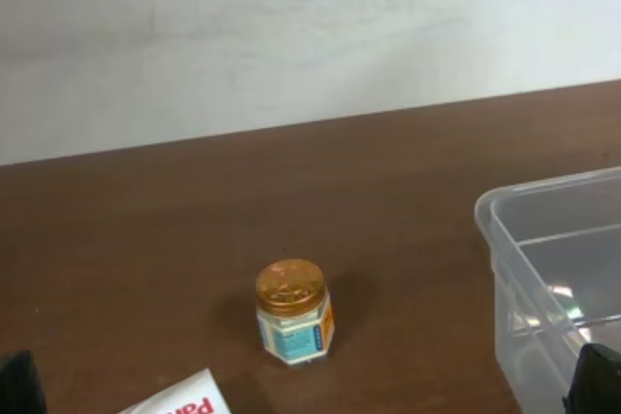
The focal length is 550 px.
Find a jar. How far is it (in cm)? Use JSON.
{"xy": [297, 325], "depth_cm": 30.8}
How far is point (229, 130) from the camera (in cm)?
64.7
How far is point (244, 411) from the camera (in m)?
0.299
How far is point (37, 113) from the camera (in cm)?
62.9
